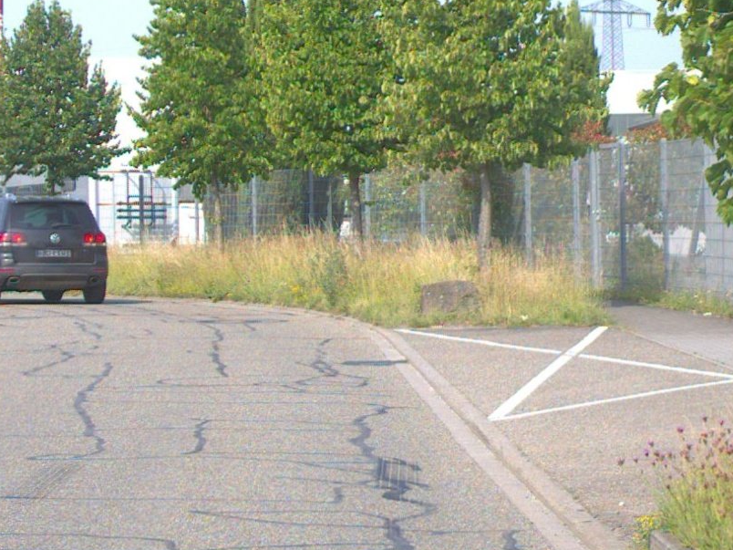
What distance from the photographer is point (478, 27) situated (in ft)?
125

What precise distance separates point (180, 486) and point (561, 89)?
19807mm

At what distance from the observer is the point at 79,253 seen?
154 ft

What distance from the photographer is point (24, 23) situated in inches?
2704

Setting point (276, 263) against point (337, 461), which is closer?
point (337, 461)

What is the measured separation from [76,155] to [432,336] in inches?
1020

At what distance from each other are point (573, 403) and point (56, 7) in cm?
3763

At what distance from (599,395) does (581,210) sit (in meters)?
21.2

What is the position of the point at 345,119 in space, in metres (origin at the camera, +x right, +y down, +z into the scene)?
(-0.30, -2.21, 44.62)

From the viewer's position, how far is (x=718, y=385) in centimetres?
2440

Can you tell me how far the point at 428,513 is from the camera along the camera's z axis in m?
16.5

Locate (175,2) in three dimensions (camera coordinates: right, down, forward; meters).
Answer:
(-3.29, -4.66, 53.80)

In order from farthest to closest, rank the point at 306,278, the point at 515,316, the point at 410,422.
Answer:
the point at 306,278
the point at 515,316
the point at 410,422

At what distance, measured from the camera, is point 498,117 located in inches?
1478

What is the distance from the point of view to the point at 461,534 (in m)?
15.4

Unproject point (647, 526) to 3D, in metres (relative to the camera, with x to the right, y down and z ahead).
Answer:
(1.37, 1.21, 15.23)

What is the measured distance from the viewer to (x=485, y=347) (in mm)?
31655

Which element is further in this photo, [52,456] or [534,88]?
[534,88]

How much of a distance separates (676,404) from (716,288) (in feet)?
51.1

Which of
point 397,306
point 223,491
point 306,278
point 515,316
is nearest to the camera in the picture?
point 223,491

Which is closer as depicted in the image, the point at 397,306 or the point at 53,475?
the point at 53,475

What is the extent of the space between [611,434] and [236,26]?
32.5 metres

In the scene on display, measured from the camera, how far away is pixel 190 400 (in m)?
25.0
